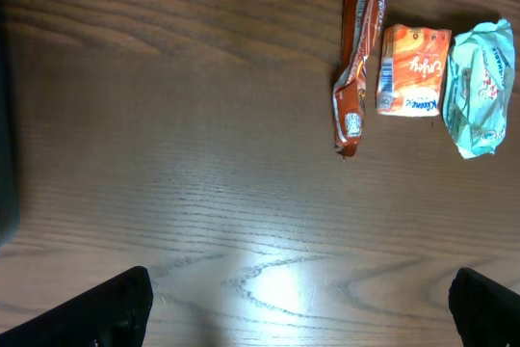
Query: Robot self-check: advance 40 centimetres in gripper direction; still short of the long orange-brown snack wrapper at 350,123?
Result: No
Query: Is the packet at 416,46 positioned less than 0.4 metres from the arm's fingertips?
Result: Yes
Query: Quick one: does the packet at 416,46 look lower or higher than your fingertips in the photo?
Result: Higher
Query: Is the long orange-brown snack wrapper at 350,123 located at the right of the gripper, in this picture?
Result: Yes
